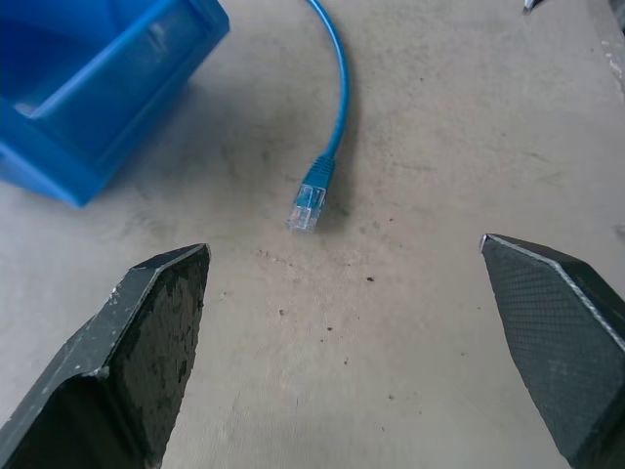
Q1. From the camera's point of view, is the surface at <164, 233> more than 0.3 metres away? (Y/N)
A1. N

